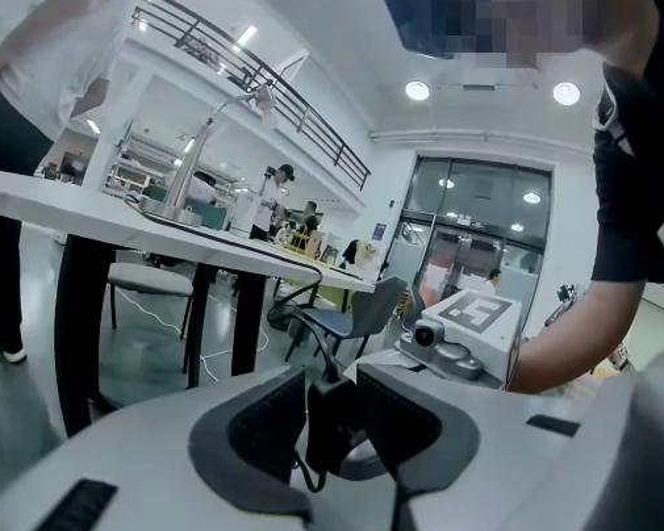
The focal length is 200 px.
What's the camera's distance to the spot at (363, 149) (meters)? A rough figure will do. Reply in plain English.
Relative to the camera, the spot at (363, 149) sits at a depth of 5.11 m.
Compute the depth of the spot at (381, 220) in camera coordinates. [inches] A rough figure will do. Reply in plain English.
From where the picture was taken, the spot at (381, 220) is about 197 in away.
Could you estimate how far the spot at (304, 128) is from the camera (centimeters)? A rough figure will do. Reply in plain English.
From where the picture was taken, the spot at (304, 128) is about 360 cm away.
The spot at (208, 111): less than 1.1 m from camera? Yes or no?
no
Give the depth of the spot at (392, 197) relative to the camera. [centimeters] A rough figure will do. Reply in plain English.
Measured from the camera, the spot at (392, 197) is 494 cm away.
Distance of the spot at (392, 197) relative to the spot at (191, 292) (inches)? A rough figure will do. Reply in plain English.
The 3D distance between the spot at (191, 292) and the spot at (392, 197) comes to 199 in.
